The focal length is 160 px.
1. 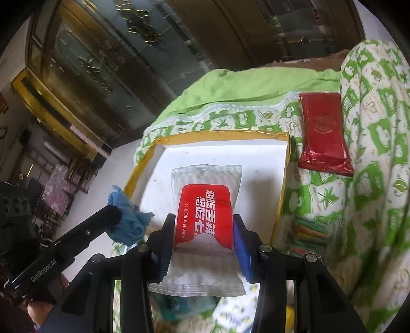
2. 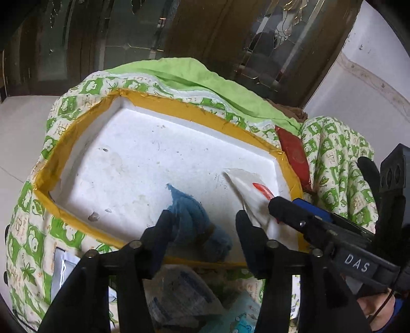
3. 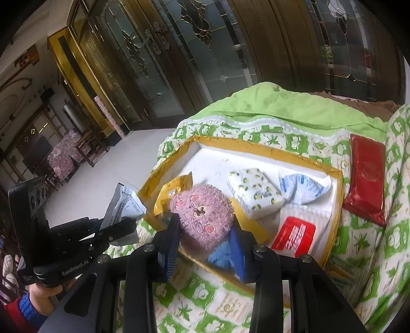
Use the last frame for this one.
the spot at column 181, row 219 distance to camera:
4.4 inches
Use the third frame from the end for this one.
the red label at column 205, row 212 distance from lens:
4.4 inches
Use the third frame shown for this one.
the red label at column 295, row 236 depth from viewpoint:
5.4 inches
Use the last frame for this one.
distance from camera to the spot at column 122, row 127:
91.6 inches
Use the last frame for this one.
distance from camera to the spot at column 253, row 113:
11.5 inches
